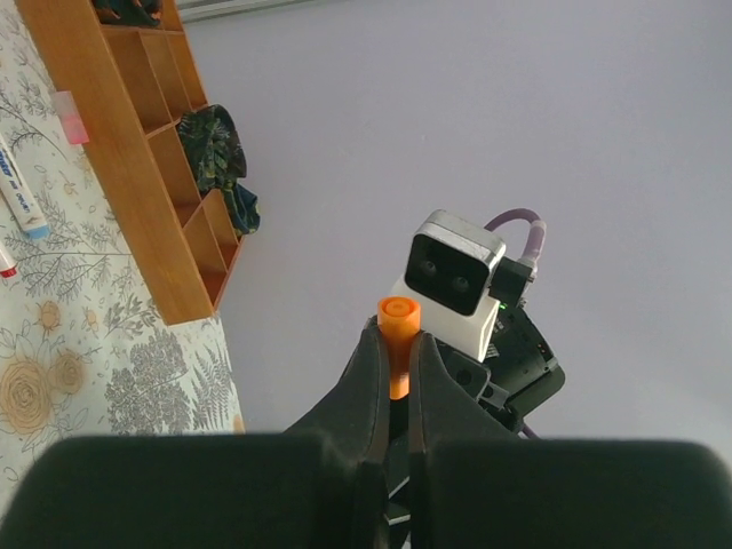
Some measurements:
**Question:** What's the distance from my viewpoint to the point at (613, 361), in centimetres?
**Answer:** About 73 cm.

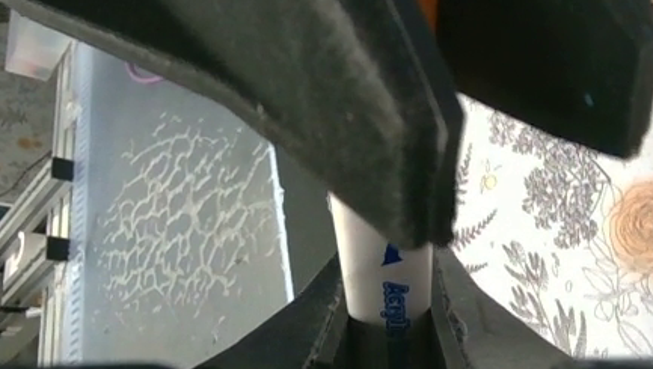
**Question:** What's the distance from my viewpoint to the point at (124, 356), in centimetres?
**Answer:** About 62 cm.

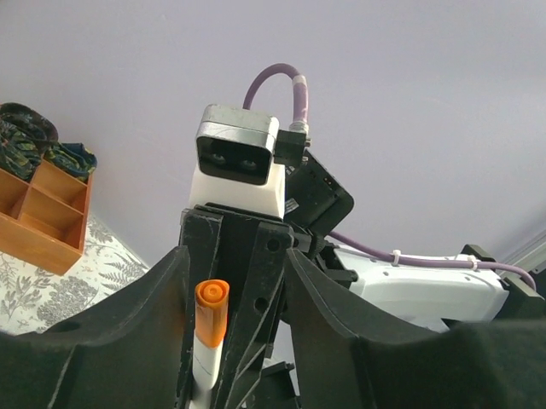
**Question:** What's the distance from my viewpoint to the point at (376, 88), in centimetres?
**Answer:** About 67 cm.

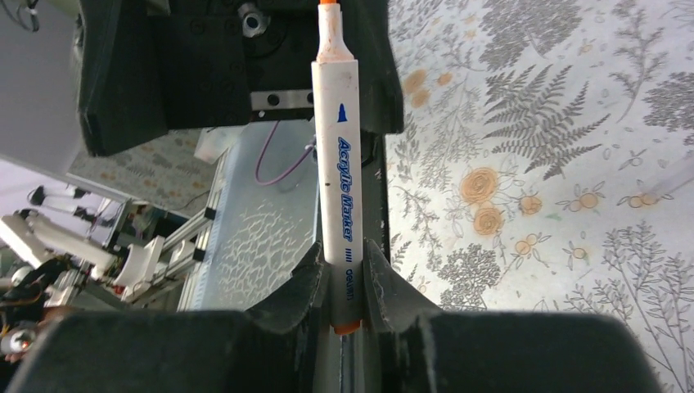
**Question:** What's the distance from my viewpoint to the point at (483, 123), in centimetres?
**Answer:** About 38 cm.

